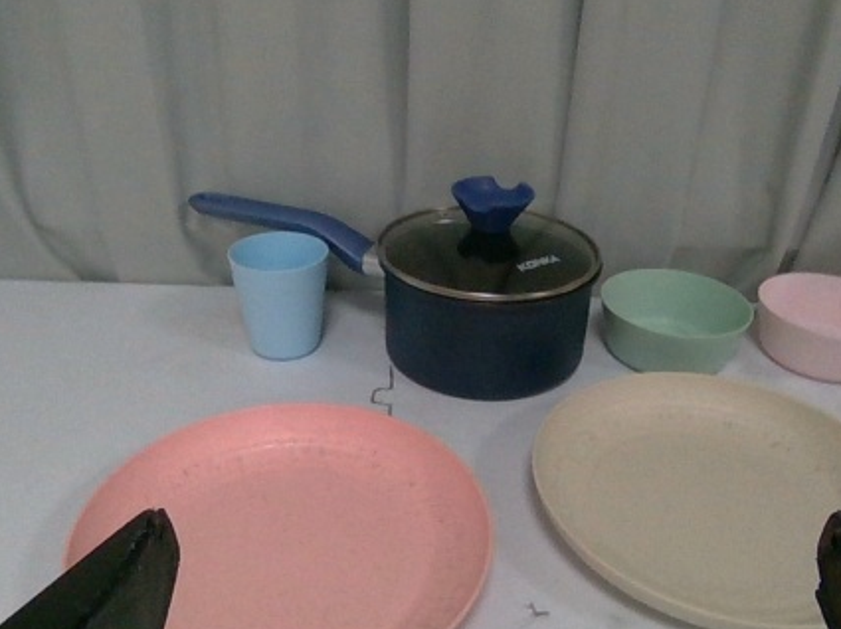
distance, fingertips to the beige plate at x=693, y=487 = 43.2 cm
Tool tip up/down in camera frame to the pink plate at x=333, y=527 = Down
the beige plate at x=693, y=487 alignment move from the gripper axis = Right 16.9 cm, then down 25.1 cm
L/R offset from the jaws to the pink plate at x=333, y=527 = Left 5.3 cm
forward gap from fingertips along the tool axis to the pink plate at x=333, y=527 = 27.3 cm
